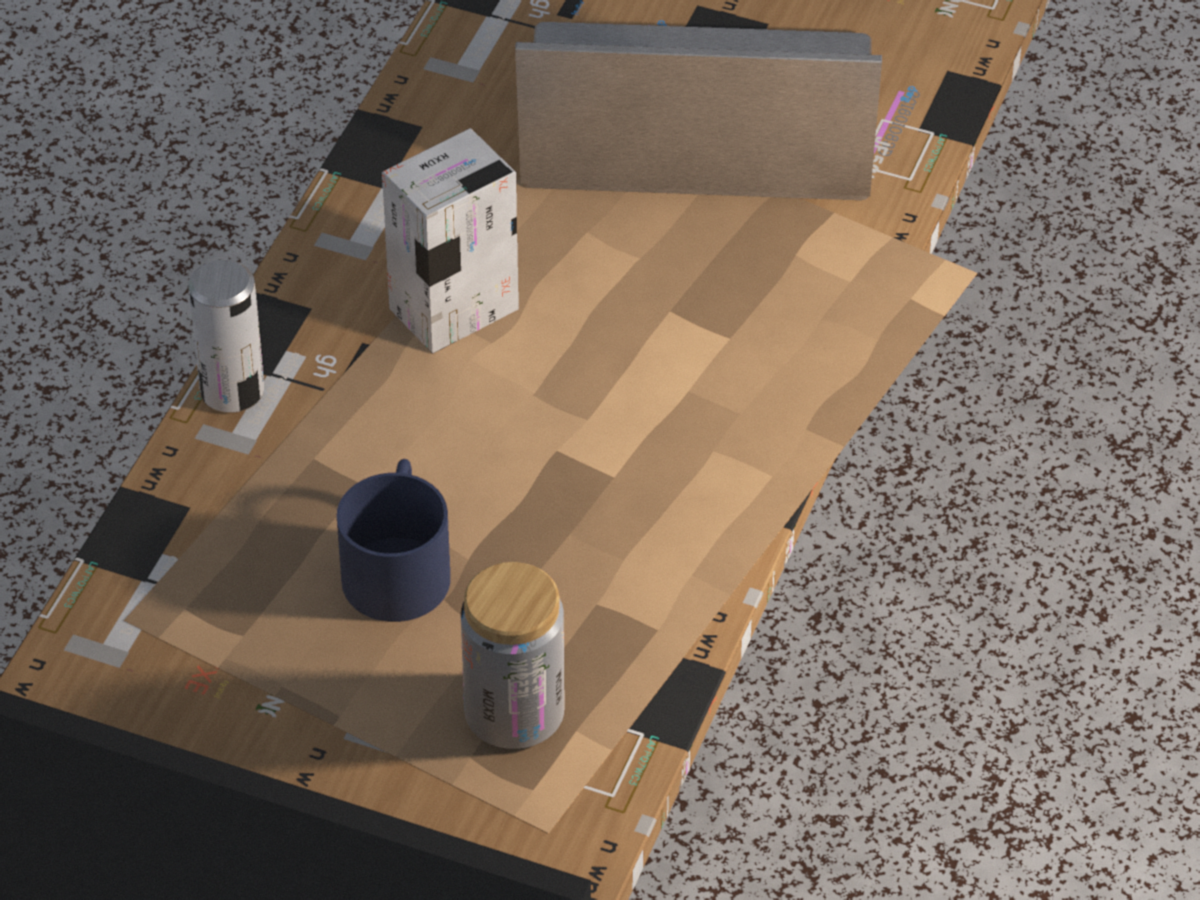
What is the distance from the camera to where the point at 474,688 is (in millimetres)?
2944

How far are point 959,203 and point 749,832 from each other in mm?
927

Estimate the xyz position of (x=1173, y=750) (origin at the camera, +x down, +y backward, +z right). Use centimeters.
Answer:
(30.4, -394.1, 58.0)

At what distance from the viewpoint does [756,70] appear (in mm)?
3237

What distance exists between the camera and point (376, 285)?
3316 millimetres

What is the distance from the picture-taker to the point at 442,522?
3033mm

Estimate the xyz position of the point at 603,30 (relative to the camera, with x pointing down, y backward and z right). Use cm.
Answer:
(-37.8, -351.3, 0.3)

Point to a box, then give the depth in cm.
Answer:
(451,240), 318.1 cm

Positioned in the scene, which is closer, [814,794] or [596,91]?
[596,91]

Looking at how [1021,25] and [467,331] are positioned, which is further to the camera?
[1021,25]

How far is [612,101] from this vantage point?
10.768 ft

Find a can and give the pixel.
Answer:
(226, 335)

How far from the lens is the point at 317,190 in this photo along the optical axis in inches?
133.59

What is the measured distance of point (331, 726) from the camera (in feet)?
9.846

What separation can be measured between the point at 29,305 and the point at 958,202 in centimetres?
106.2

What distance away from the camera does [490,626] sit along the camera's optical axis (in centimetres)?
288.4

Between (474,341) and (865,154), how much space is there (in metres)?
0.373

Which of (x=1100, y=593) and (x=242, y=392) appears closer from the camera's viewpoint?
(x=242, y=392)

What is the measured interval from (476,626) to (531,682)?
0.067 m
